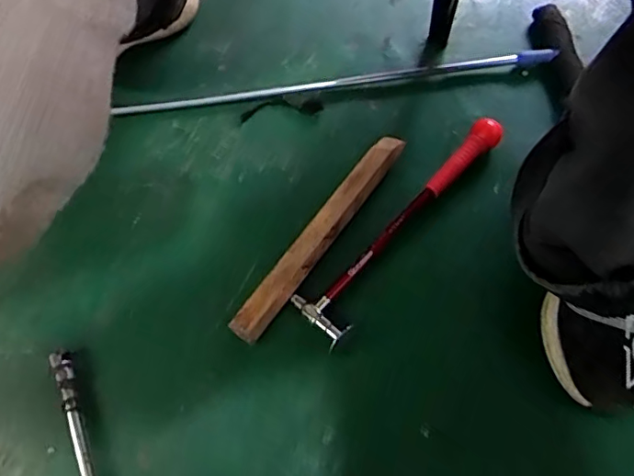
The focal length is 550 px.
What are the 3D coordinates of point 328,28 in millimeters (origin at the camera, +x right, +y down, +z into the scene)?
(15, -276, 723)

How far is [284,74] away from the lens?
0.69m

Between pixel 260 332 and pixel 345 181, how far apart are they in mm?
189

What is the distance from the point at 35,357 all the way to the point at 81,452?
120 mm

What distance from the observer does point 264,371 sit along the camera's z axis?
1.762 feet

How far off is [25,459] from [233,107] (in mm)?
438

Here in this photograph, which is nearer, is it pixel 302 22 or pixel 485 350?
pixel 485 350

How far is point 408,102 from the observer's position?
0.67 m

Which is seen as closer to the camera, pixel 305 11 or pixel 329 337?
pixel 329 337

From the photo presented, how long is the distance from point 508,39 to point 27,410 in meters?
0.68

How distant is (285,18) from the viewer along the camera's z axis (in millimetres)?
730

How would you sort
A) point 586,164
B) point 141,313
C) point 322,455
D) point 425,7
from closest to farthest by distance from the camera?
1. point 586,164
2. point 322,455
3. point 141,313
4. point 425,7

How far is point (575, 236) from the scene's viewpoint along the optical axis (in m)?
0.40

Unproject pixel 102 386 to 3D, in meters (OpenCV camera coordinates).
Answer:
(-0.213, 0.147, 0.545)

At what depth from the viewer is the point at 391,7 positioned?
0.73 m

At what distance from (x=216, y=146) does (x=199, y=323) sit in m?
0.22

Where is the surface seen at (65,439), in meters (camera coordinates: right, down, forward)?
(-0.237, 0.190, 0.519)

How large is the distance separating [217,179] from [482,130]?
1.011ft

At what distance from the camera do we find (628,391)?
46.2 centimetres

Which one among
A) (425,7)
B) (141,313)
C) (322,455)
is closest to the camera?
(322,455)

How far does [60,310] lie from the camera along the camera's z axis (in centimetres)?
57.9

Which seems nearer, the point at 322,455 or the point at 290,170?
the point at 322,455

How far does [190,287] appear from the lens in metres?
0.58
